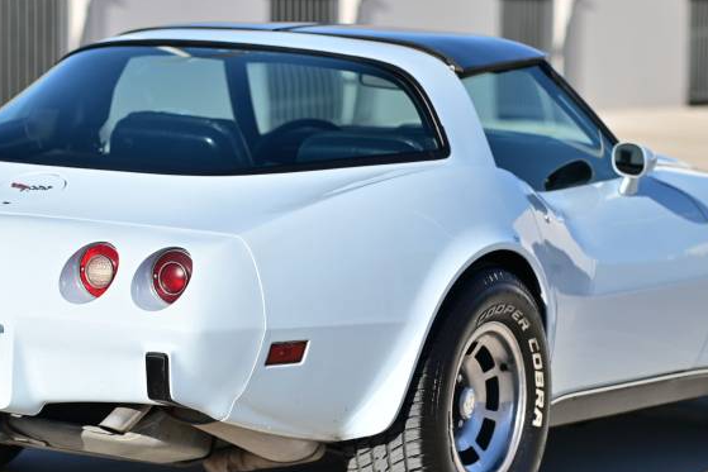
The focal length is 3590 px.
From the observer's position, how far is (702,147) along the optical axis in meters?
35.2

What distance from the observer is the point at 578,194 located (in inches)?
403

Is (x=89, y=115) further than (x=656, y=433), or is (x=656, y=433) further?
(x=656, y=433)

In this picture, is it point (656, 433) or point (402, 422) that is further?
point (656, 433)

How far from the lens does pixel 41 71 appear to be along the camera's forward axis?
112ft

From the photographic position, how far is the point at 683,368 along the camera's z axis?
10.8m

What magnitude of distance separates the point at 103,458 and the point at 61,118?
4.70 ft

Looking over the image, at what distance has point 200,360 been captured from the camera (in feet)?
26.7

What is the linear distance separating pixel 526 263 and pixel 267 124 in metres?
0.90

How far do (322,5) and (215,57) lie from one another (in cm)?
2906

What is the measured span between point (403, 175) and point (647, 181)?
1886 millimetres

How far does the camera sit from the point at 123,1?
3488cm

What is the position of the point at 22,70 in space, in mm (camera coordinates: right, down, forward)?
(-3143, -1571, 34016)

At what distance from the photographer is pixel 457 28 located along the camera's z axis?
40694 millimetres

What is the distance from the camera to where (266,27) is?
1046 centimetres

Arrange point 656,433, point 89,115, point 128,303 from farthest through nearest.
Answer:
point 656,433, point 89,115, point 128,303

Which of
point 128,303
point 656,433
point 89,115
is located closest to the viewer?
point 128,303

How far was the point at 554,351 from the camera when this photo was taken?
32.0ft

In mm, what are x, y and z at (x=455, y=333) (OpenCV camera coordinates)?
(252, 243, 8949)

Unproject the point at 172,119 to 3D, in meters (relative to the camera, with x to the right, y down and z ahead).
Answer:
(-0.48, -0.31, 9.51)

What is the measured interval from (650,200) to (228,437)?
2.55m

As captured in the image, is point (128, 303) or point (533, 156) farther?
point (533, 156)

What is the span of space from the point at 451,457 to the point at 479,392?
37 cm
